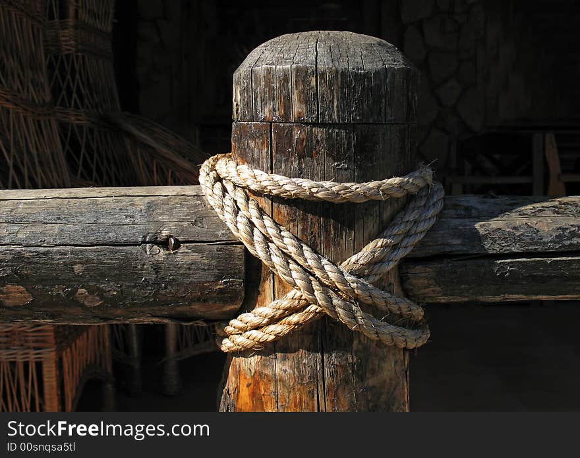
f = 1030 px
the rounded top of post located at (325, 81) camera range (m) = 0.861
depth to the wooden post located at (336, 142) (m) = 0.869
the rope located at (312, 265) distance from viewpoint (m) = 0.860
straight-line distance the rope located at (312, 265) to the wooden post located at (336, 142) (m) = 0.105
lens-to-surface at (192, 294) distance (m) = 0.903
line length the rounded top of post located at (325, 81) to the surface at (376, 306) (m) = 0.195
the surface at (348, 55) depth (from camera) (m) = 0.878
